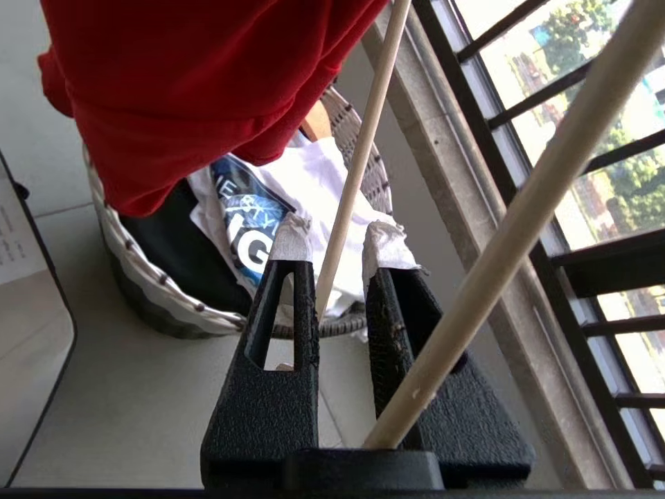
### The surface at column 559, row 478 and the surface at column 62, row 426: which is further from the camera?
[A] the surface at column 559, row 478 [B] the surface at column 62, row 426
[A]

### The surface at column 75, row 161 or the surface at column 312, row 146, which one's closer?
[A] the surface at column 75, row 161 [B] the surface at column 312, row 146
[B]

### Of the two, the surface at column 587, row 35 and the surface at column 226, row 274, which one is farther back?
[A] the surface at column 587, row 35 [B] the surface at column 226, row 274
[A]

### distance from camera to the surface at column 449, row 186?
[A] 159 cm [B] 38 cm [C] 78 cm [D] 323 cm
[C]

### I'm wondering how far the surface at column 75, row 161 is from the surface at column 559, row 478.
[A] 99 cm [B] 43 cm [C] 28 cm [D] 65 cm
[A]

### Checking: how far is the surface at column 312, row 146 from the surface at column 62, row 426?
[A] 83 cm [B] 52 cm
[B]

